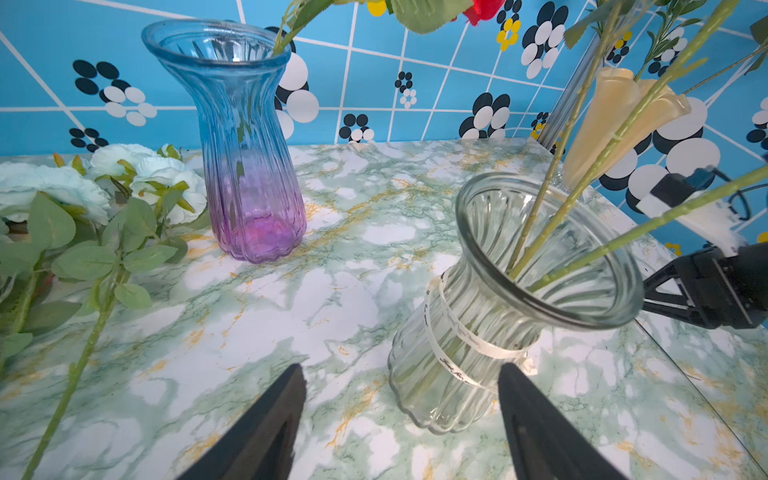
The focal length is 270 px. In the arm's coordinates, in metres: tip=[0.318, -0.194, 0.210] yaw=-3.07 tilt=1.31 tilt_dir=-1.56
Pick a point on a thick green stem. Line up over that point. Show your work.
Thick green stem: at (78, 369)
Where the gripper would land: (348, 471)
Gap right in the image ≈ -0.222 m
Gap up in the image ≈ 0.050 m
Image right, in the arm's axes = (cos(yaw), sin(yaw)) = (cos(-3.07), sin(-3.07)) = (-0.997, -0.072)
Image up, in the arm's axes = (-sin(yaw), cos(yaw)) = (0.072, -0.997)
Move = gap right × image right + gap up × image up = -0.222 × (-0.997, -0.072) + 0.050 × (0.072, -0.997) = (0.225, -0.034) m
Goal = tip + move = (0.318, -0.194) + (0.225, -0.034) = (0.543, -0.228) m
Length of the move = √(0.225² + (-0.034)²) = 0.228 m
Lined up before the move (within 0.02 m)? 0.228 ≥ 0.02, so no
